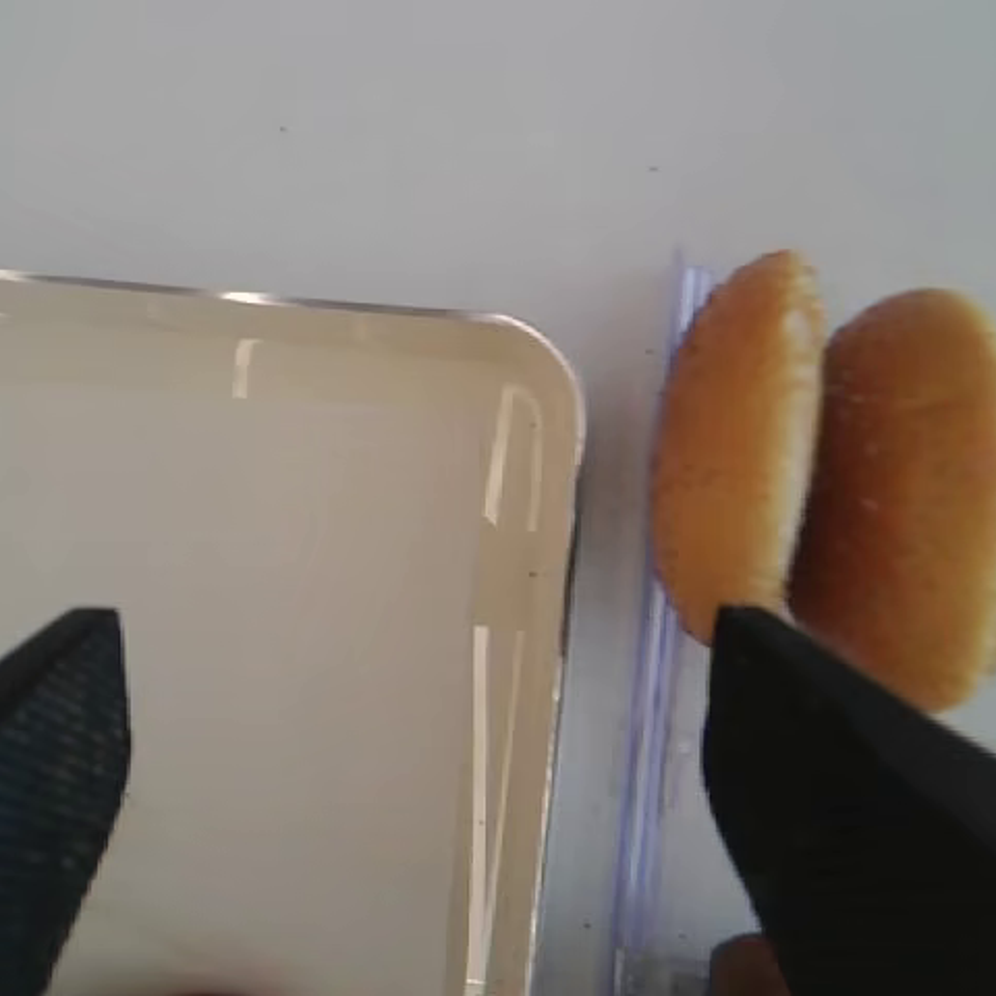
So how long's the bun at (733, 455)? Report lengths in cm.
~8.2 cm.
Please work out how wide the bun at (733, 455) is. Report lengths in cm.
~3.2 cm.
Depth to the bun at (733, 455), please. Report lengths in cm.
~19.7 cm.
